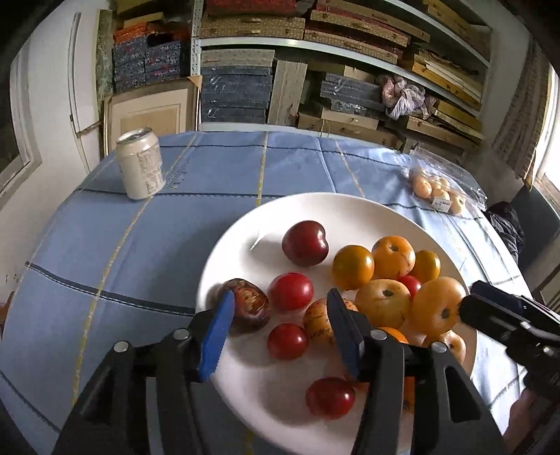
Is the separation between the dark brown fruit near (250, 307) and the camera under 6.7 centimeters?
No
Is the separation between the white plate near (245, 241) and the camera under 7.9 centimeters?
No
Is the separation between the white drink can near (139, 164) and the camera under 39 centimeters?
Yes
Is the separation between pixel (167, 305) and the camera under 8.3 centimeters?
No
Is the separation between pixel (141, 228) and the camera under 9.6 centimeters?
No
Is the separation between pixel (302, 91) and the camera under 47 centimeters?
No
